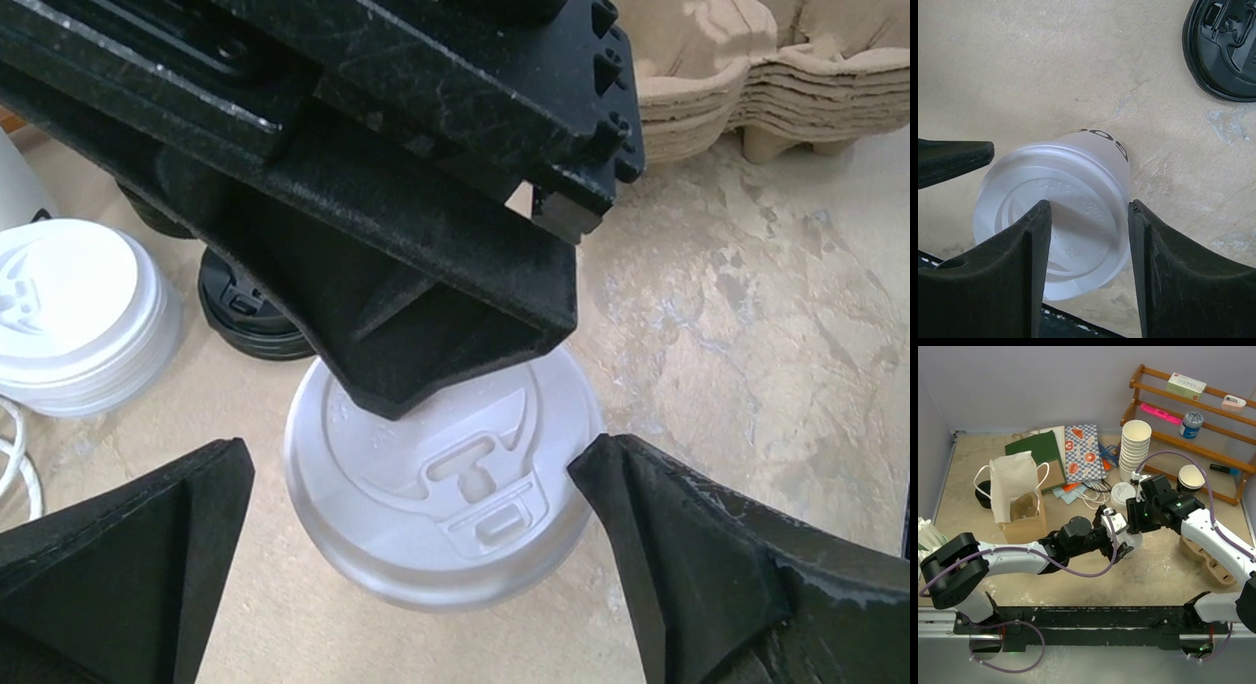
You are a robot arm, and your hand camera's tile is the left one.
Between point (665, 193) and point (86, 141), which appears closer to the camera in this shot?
point (86, 141)

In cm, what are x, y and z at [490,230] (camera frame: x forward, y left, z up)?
(9.7, -0.6, 1.8)

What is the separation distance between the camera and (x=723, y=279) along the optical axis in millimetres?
320

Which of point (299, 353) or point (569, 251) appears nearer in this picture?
point (569, 251)

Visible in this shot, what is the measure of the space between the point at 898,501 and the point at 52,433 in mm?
389

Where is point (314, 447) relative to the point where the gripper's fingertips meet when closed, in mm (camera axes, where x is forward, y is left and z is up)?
(13, 30, -1)

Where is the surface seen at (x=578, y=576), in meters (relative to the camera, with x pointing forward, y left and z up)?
(0.254, -0.051, -0.098)

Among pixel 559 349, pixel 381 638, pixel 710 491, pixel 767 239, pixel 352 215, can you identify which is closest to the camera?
pixel 352 215

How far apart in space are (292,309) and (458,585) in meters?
0.076

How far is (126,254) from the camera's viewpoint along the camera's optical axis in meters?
0.287

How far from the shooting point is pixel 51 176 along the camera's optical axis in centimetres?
36.5

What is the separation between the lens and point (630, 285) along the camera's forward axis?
32.0 cm

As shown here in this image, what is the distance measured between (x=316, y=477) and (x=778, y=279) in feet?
0.887

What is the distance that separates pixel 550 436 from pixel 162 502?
0.091 m

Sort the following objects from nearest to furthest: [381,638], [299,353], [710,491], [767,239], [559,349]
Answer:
[710,491]
[559,349]
[381,638]
[299,353]
[767,239]

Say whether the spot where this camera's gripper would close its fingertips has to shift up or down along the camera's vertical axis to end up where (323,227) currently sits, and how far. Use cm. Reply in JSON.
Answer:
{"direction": "up", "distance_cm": 4.7}

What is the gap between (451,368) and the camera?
0.130 metres

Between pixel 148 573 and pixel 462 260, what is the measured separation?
72 mm

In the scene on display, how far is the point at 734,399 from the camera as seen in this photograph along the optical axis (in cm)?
28.9

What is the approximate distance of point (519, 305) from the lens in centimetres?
9.6

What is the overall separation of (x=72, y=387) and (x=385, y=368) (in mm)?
203

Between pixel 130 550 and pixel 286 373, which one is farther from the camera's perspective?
pixel 286 373

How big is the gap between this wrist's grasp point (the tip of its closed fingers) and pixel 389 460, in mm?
14

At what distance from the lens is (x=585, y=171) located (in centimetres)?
8.7

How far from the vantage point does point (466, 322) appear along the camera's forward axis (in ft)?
0.400

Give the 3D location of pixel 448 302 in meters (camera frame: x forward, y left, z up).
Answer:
(0.119, 0.001, 0.008)

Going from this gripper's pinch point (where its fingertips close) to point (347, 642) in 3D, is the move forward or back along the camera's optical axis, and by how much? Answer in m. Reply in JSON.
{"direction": "forward", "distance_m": 0.097}
